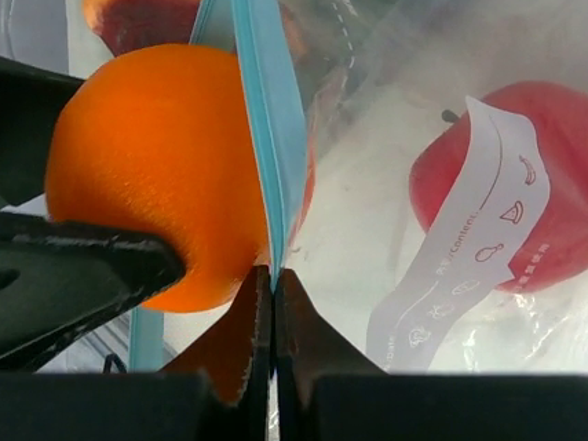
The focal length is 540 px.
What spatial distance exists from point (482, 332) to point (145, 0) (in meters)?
0.32

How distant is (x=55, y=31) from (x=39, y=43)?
1.47 inches

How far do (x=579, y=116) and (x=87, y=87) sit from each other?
17.6 centimetres

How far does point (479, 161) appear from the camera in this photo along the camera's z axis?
0.638 ft

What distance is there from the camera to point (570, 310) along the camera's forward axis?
0.846 ft

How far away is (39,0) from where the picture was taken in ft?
1.59

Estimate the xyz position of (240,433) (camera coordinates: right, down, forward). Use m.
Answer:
(-0.005, 0.019, 0.050)

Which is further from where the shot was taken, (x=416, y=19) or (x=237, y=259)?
(x=416, y=19)

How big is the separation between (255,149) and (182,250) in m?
0.03

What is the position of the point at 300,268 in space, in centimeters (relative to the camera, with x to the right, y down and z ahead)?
(0.5, 3.3, 38.4)

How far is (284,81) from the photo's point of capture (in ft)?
0.44

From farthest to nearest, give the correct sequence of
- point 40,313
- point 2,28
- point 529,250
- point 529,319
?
1. point 2,28
2. point 529,319
3. point 529,250
4. point 40,313

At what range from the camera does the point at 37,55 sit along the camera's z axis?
19.28 inches

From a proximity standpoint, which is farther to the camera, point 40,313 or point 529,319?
point 529,319

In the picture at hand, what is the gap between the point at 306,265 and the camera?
38.0 cm

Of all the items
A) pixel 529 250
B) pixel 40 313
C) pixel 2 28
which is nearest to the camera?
pixel 40 313

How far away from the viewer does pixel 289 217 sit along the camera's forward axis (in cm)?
13.3

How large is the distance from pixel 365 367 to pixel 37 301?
78mm

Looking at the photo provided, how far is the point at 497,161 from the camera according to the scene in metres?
0.19

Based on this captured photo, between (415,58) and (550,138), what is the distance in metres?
0.10

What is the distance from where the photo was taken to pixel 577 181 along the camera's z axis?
194 mm

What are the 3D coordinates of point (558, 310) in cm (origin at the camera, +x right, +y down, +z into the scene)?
(12.7, 4.3, 26.2)

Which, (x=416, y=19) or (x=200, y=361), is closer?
(x=200, y=361)
